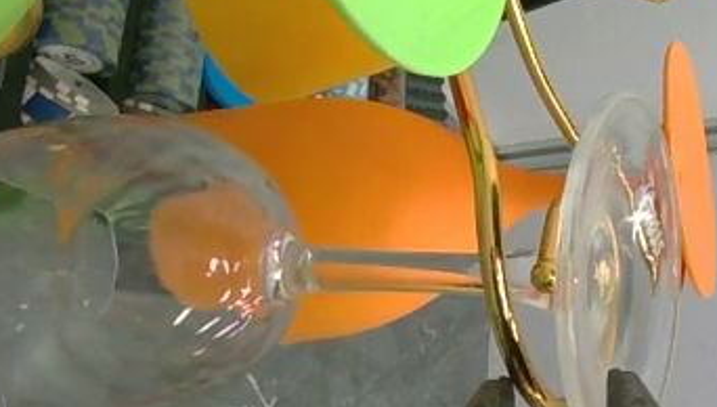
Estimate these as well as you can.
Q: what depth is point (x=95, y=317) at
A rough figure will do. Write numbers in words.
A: one hundred eighty-nine millimetres
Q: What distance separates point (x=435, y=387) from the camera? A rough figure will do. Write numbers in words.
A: eight hundred twenty-seven millimetres
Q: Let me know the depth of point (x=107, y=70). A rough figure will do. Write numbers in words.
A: four hundred seventy-three millimetres
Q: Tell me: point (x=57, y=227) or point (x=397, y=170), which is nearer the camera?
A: point (x=57, y=227)
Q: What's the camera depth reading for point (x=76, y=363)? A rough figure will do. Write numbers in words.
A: one hundred ninety-four millimetres
